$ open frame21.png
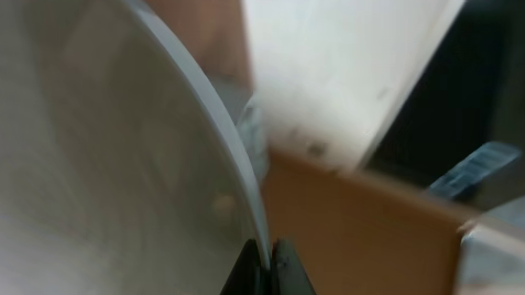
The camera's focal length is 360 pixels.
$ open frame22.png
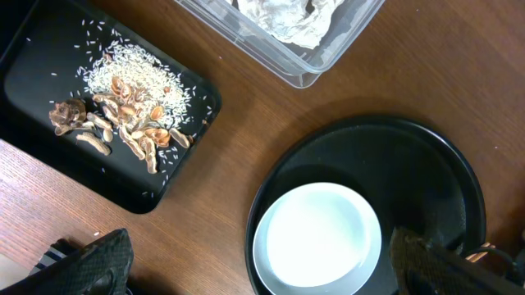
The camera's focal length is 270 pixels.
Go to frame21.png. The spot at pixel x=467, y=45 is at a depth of 54.2 cm.
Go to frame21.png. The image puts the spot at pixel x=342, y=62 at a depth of 73.3 cm.
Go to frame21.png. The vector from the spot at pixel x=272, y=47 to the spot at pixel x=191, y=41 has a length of 25.3 cm.
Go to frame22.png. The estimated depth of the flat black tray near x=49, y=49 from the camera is 32.8 cm.
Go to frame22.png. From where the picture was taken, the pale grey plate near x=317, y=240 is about 39.2 cm away.
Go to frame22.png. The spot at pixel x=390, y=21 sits 37.5 cm from the camera.
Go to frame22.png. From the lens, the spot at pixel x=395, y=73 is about 38.4 cm away.
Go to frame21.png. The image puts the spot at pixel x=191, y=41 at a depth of 58.5 cm.
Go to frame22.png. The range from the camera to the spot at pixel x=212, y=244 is 37.9 cm.
